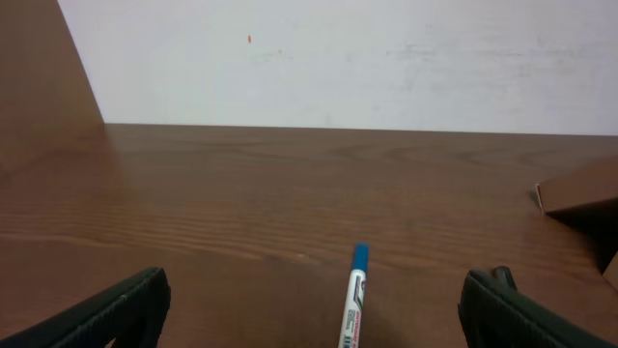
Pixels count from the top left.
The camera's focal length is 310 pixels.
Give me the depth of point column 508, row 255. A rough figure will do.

33 cm.

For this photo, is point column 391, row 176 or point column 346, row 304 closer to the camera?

Point column 346, row 304 is closer to the camera.

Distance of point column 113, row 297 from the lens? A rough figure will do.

7 cm, roughly.

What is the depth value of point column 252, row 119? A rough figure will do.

Point column 252, row 119 sits about 66 cm away.

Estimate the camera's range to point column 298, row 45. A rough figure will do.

It's roughly 57 cm from the lens.

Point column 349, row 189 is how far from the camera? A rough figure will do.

It's 45 cm away.

